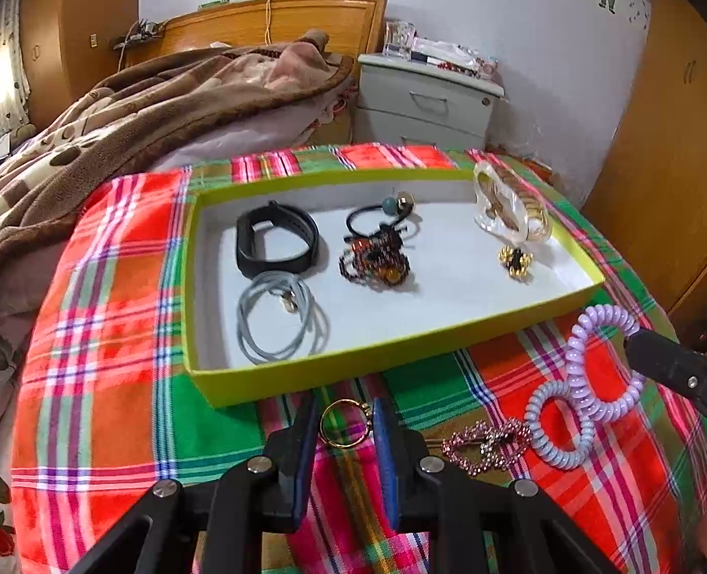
- Roughly how far is the spot at <152, 318> from the spot at <313, 287> in the actual scene (inches)? Tell me briefly.
- About 3.9 inches, straight-line.
- Measure the spot at <535, 94> to the spot at <114, 483>, straight line. Give it in inches. Tell me briefly.
- Somewhere around 57.9 inches.
- the spot at <313, 287> or the spot at <114, 483> nearer to camera
Tell me briefly.
- I'd say the spot at <114, 483>.
- Say how much deeper the spot at <152, 318> sits than the spot at <240, 404>. Give it in inches. Tell me briefly.
- by 1.0 inches
- State how much farther from the camera the spot at <535, 94> is than the spot at <178, 374>. Give it in inches. Tell me briefly.
- Depth difference is 31.0 inches.
- Based on this photo, what's the distance between the spot at <409, 410> and the spot at <240, 404> (inches)? Tell me briefly.
- Somewhere around 3.2 inches.
